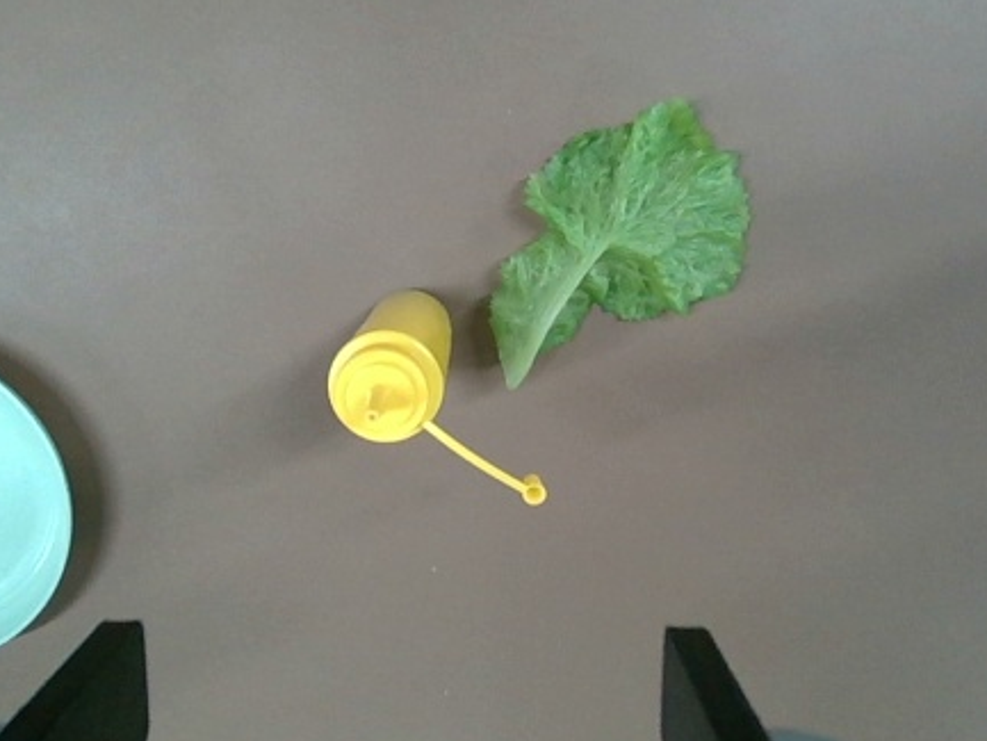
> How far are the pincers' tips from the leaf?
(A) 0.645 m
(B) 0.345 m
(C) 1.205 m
(B) 0.345 m
